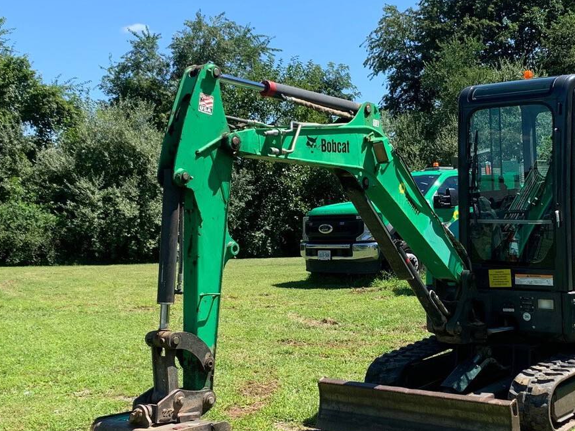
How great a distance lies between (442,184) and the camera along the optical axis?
1454 cm

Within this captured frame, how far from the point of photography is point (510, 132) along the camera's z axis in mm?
6252

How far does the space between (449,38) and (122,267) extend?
21.8 metres

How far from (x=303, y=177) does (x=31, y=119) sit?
39.3 ft

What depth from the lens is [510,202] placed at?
20.6 ft

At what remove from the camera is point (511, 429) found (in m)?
5.42

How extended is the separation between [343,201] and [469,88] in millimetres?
12666

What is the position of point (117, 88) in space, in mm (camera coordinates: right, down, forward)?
(-7553, -5708, 38342)

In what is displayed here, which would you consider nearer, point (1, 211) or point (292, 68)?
point (1, 211)

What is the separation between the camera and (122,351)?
33.3 feet

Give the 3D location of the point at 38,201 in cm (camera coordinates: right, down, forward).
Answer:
(-836, -44, 2905)

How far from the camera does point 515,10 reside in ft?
134

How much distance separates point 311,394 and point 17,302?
30.7 ft

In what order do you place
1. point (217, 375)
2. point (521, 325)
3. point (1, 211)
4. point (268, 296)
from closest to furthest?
point (521, 325), point (217, 375), point (268, 296), point (1, 211)

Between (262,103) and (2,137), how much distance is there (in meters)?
9.18

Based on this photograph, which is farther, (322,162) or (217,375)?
(217,375)

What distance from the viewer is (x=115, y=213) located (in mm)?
27563

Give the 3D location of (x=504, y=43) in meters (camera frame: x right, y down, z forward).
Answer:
(10.70, -8.50, 39.68)

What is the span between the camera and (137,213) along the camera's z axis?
27526 millimetres

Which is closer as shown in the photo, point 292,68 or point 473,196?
point 473,196

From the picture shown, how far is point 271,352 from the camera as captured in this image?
9828mm

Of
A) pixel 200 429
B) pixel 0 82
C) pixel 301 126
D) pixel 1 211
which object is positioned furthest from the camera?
pixel 0 82

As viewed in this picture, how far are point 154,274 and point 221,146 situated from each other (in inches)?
656
